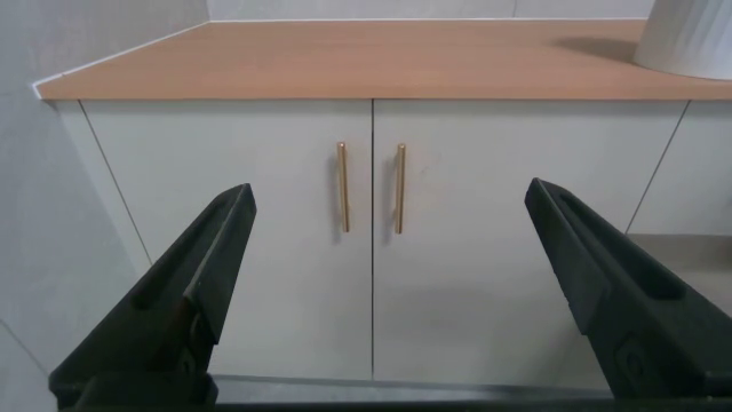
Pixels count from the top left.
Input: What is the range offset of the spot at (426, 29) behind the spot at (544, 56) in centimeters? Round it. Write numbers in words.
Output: Twenty-three centimetres
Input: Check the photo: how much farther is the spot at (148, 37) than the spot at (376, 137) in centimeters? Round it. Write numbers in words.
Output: Nineteen centimetres
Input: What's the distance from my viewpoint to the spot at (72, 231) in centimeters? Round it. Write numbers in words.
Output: Fifty-four centimetres
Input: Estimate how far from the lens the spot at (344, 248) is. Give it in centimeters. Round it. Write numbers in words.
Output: Sixty-three centimetres
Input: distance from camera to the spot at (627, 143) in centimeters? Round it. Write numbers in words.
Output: Fifty centimetres
